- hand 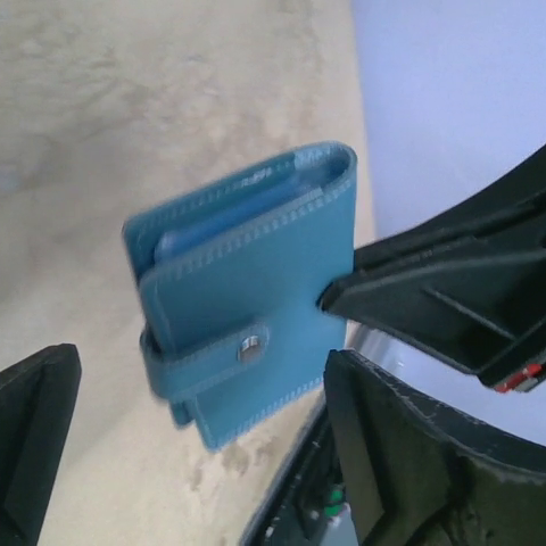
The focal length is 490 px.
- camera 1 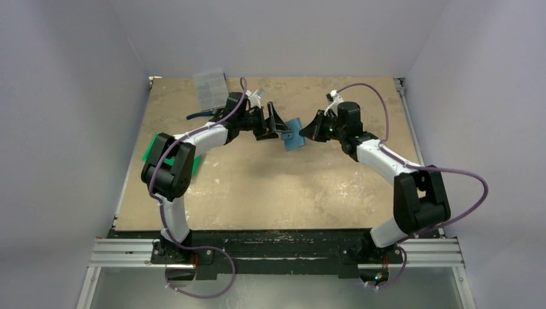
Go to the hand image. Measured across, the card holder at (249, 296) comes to 7.9 centimeters.
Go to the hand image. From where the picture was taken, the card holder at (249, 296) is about 15.4 centimeters away.
